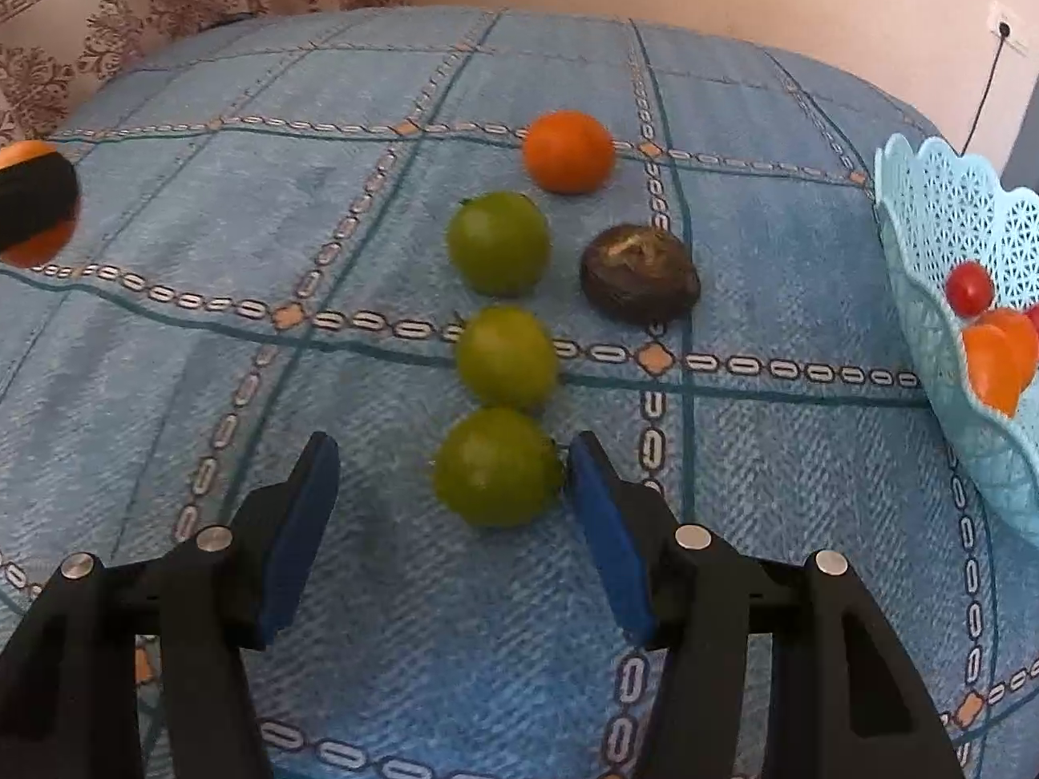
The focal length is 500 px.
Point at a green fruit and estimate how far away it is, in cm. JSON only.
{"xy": [496, 472], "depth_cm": 10.8}
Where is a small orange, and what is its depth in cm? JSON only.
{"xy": [568, 150], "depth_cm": 18.7}
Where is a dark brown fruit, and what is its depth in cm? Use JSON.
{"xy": [639, 276], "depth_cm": 14.6}
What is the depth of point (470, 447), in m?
0.111
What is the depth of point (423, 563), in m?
0.114
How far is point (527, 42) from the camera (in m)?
0.334
